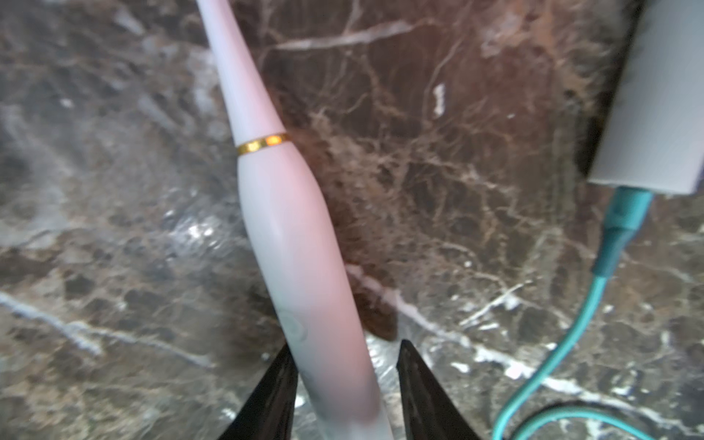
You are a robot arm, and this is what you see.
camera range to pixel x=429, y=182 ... 0.089 meters
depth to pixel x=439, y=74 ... 0.081 meters
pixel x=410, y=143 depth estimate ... 0.085 meters
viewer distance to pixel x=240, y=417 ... 0.061 meters
